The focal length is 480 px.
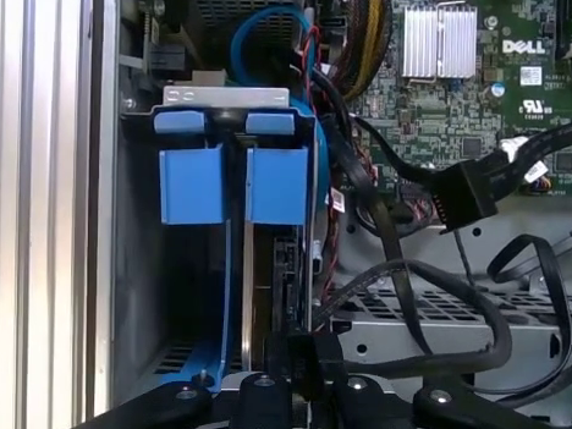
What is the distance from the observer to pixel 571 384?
8.55 inches

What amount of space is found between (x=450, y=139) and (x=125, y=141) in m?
0.21

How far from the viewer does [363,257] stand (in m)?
0.32

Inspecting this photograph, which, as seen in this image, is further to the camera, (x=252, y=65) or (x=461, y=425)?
(x=252, y=65)

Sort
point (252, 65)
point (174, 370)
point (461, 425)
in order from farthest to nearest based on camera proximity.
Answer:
1. point (252, 65)
2. point (174, 370)
3. point (461, 425)

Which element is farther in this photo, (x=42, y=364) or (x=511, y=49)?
(x=42, y=364)

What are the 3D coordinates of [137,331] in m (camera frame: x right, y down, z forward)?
(-0.063, 0.050, 0.202)

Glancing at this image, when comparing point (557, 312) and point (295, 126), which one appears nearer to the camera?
point (295, 126)

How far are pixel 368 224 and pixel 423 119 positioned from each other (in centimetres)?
7.3

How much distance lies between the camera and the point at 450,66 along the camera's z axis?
0.29 m

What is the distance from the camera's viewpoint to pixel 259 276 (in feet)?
0.57

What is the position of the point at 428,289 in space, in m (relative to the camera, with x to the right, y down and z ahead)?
(0.090, 0.047, 0.312)

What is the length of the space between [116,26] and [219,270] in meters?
0.18

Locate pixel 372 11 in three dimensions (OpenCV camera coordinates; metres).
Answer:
(0.039, -0.093, 0.221)

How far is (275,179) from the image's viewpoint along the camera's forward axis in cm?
16.7

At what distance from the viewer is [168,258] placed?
242 millimetres

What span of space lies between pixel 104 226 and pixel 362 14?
5.95 inches

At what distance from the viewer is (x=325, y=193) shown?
22.9 cm

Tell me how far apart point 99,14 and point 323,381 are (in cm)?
13.2

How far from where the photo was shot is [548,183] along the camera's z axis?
11.51 inches

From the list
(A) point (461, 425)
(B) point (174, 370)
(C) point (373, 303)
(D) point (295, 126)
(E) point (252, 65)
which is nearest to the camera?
(A) point (461, 425)

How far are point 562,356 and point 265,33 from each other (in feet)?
0.67

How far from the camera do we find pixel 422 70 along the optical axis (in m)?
0.29
